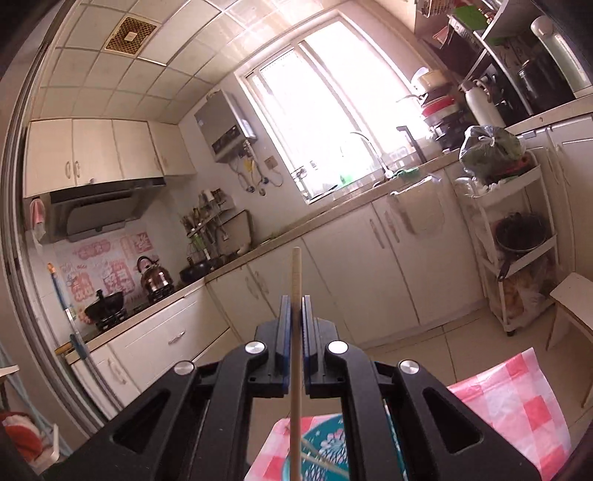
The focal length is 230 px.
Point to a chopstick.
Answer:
[296, 273]

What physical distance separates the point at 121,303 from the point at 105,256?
1.757ft

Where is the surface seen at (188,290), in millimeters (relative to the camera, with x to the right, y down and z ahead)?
(-659, 262, 1255)

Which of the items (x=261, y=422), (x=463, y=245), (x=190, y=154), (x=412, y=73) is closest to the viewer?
(x=463, y=245)

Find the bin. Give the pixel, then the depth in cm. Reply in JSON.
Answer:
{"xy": [329, 439], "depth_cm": 19.1}

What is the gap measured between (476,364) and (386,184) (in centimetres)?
85.5

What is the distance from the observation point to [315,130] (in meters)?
1.515

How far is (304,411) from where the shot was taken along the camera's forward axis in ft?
2.963

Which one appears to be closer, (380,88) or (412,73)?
(412,73)

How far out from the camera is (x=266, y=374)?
7.2 centimetres

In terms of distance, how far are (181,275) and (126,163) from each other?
94.7 cm

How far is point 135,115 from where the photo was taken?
1326mm

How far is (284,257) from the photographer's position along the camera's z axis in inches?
45.52

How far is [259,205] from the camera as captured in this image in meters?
1.727

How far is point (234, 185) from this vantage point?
5.753ft

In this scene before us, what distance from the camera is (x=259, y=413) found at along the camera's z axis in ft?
3.287

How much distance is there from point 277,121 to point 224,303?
55.16 inches

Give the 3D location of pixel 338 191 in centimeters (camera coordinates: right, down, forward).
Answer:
(28.5, -38.9, 152.4)

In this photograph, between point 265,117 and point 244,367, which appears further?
point 265,117
